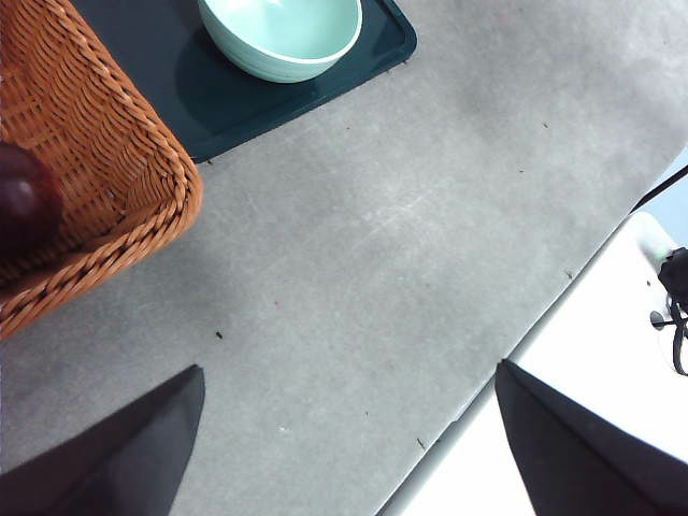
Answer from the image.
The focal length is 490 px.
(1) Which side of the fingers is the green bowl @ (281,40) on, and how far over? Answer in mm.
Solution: Around 58 millimeters left.
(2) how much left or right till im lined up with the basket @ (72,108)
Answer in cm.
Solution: 17 centimeters left, approximately.
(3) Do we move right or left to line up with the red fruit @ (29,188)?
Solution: Left, judging by the image.
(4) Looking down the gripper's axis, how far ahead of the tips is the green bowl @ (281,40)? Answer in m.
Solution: About 0.33 meters, forward only.
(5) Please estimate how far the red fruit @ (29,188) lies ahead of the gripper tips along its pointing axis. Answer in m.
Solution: I'd say 0.13 meters.
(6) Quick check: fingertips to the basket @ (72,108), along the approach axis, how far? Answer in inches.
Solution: I'd say 8 inches.
